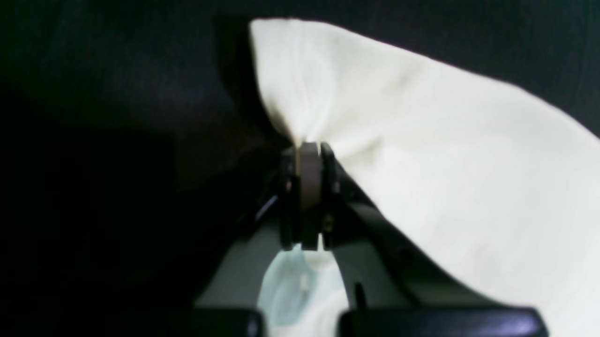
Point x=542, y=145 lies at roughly 6 in from the camera.
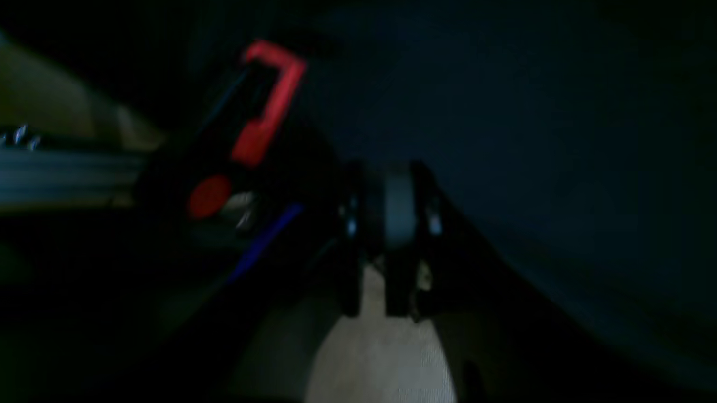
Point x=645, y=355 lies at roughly 5 in from the camera.
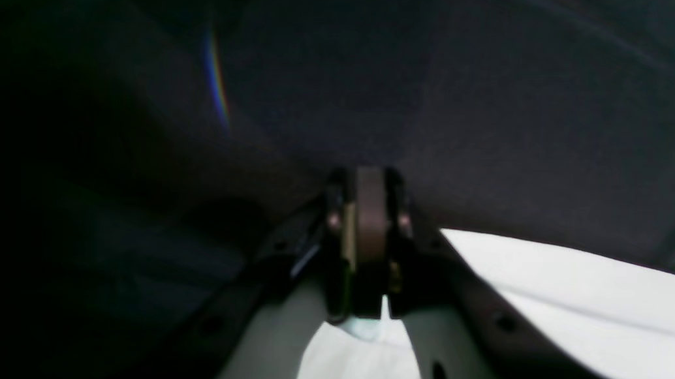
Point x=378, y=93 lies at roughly 8 in from the camera.
